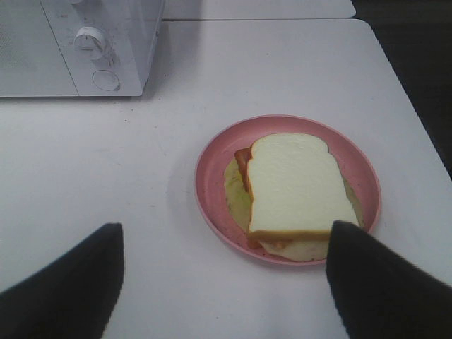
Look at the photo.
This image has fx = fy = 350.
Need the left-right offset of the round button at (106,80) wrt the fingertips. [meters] 0.159 m to the left
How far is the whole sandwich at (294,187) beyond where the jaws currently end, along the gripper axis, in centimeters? 23.1 cm
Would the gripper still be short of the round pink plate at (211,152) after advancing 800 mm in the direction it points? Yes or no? No
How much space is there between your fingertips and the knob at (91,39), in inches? 15.4 in
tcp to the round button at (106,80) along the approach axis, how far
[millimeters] 405 mm
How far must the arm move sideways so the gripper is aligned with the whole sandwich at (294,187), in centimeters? 7.7 cm to the right
